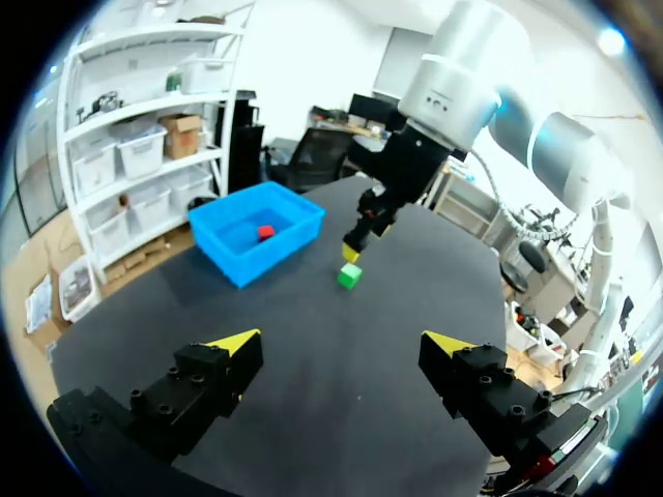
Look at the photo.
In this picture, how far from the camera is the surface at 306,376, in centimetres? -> 25.2 cm
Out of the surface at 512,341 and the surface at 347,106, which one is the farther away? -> the surface at 347,106
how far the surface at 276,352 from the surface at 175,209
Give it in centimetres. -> 147.2 cm
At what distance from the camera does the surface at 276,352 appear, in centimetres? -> 26.6 cm
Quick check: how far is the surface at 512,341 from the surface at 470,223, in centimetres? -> 188.0 cm
